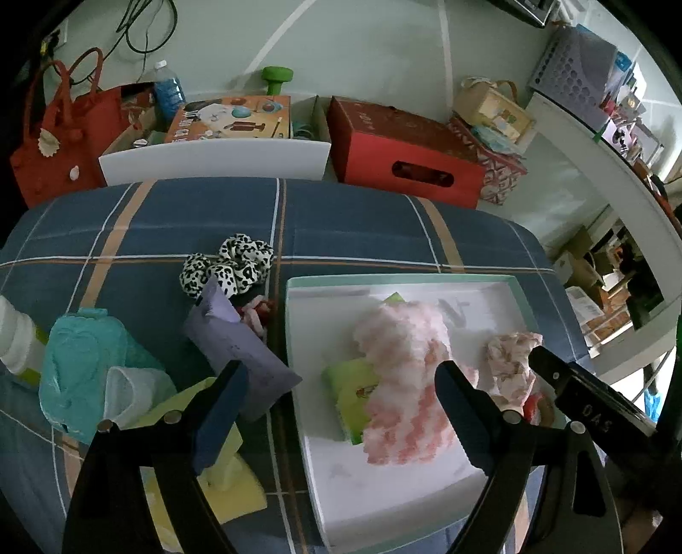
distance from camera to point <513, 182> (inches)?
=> The camera is 22.9 in from point <513, 182>.
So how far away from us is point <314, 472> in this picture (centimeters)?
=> About 16.7 cm from the camera.
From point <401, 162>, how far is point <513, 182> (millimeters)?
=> Around 407 mm, point to point.
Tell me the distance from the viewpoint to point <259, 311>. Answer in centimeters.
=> Around 20.9 cm.
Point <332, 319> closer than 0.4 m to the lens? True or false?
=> true
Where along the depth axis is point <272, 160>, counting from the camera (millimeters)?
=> About 357 mm from the camera.
